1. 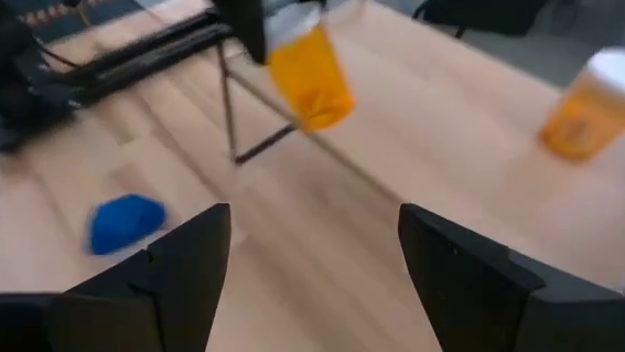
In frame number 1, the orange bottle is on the right.
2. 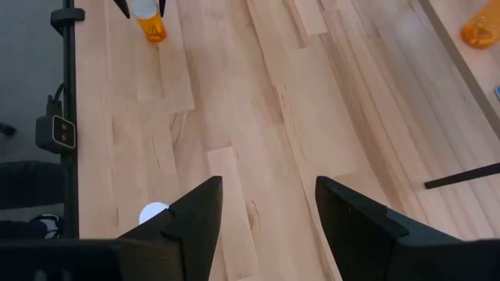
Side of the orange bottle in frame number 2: left.
